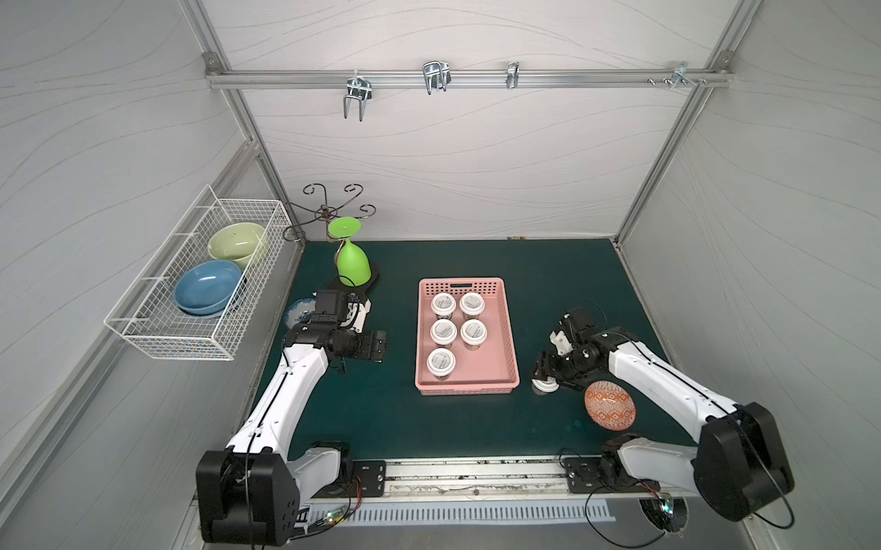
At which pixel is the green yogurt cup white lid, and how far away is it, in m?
(443, 305), 0.982 m
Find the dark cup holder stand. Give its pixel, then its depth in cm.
(325, 212), 85.1 cm
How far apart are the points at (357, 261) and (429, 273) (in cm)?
31.5
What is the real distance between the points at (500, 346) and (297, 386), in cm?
60.2
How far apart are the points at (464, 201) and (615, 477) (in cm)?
86.1
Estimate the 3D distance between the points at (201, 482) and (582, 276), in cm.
107.7
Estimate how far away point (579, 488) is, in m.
0.738
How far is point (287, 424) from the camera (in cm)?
45.4
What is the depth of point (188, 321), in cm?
65.2
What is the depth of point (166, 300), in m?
0.634
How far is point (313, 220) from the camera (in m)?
0.845
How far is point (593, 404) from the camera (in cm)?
85.3
